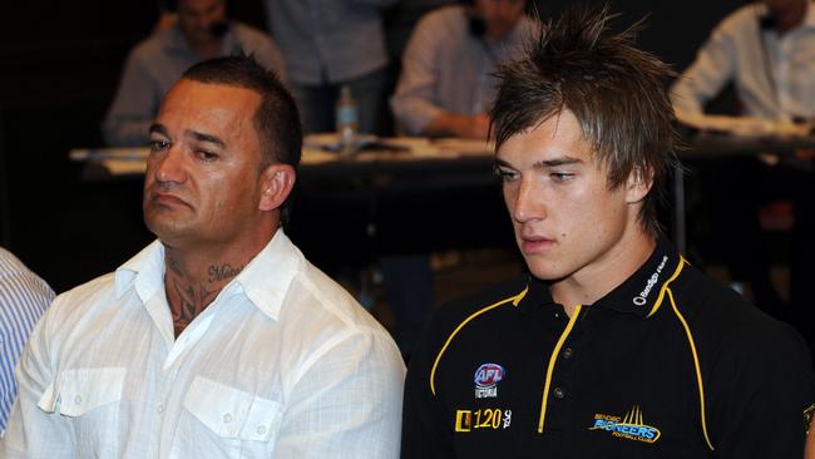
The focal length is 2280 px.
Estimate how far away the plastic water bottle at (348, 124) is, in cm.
931.1
